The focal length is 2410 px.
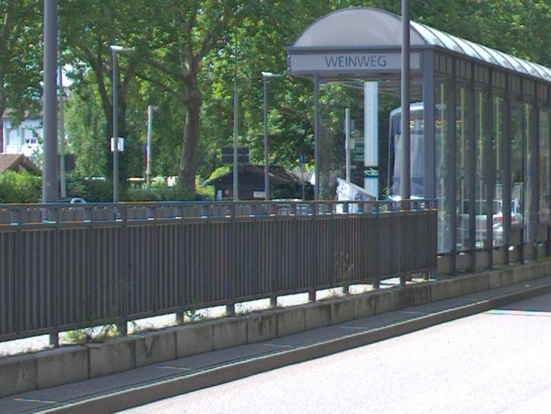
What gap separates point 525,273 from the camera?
33.1 metres

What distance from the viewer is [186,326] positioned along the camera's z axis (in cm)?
1911

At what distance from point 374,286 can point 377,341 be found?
2671 mm

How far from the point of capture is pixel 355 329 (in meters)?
23.1

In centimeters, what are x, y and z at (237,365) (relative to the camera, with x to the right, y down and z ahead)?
(-29, 120, 1830)

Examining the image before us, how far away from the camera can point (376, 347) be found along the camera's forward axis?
22042 mm

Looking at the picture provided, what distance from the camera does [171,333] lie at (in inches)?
716

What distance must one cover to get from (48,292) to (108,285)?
1132 mm

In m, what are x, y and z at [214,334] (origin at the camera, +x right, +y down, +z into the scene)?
(-0.48, 0.99, 18.84)

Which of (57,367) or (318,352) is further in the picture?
(318,352)

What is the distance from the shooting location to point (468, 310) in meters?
26.8

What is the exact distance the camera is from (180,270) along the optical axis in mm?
18481

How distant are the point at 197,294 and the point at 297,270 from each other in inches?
119

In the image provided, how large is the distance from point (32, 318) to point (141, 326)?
1.94 meters

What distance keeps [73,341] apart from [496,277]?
15.5m

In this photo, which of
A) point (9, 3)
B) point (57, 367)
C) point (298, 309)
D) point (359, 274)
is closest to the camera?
point (57, 367)

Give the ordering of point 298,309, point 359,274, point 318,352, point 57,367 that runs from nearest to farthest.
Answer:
point 57,367 → point 318,352 → point 298,309 → point 359,274

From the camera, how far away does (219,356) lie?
1888 centimetres

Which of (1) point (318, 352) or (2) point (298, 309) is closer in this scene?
(1) point (318, 352)

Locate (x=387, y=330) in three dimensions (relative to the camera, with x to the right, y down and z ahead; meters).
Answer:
(1.08, 1.17, 23.17)

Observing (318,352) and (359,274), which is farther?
(359,274)

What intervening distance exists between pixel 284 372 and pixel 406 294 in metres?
6.81

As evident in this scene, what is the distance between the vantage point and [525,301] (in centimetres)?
3011
